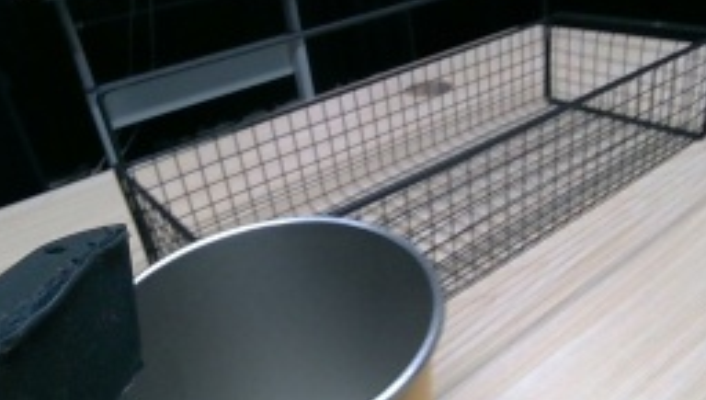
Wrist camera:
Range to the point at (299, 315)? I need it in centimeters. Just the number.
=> 19.1
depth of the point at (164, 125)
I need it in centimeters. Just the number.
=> 251.5
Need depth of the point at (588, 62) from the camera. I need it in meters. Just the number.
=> 0.621
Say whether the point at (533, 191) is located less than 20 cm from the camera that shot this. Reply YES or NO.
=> NO
